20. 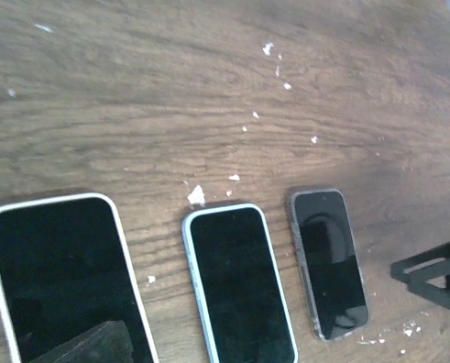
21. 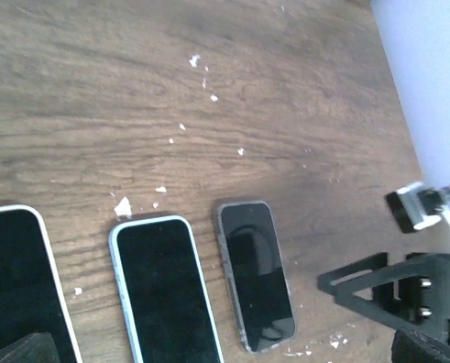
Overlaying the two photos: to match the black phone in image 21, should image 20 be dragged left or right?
left

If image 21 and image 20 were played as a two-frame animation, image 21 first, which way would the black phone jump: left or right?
right

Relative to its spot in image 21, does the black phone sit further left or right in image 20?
right

